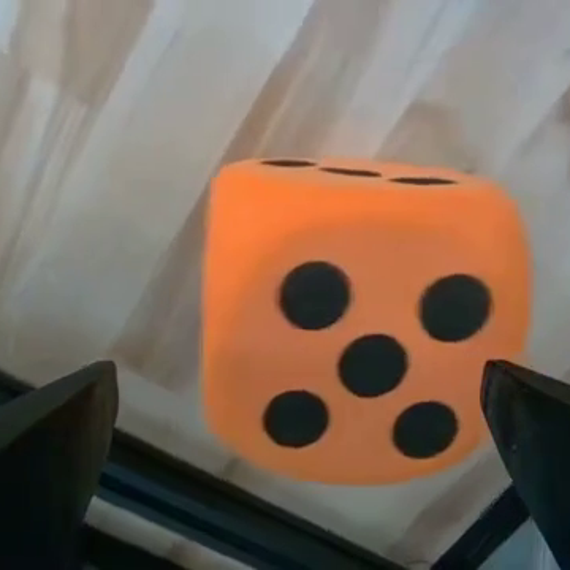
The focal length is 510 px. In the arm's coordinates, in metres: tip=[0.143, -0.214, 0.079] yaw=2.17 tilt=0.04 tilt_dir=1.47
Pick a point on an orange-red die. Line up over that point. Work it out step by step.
Orange-red die: at (366, 266)
Where the gripper would land: (298, 354)
Gap right in the picture ≈ 0.015 m
Gap up in the picture ≈ 0.021 m
Picture right, in the arm's axes = (cos(yaw), sin(yaw)) = (cos(2.17), sin(2.17)) = (-0.564, 0.826)
Picture up, in the arm's axes = (-sin(yaw), cos(yaw)) = (-0.826, -0.564)
Move = gap right * picture right + gap up * picture up = 0.015 * (-0.564, 0.826) + 0.021 * (-0.826, -0.564) = (-0.026, 0.001) m
New position = tip + move = (0.143, -0.214) + (-0.026, 0.001) = (0.117, -0.213) m
Distance to move = sqrt((-0.026)^2 + 0.001^2) = 0.026 m
Lined up to begin with (within 0.02 m)? 0.026 >= 0.02, so no
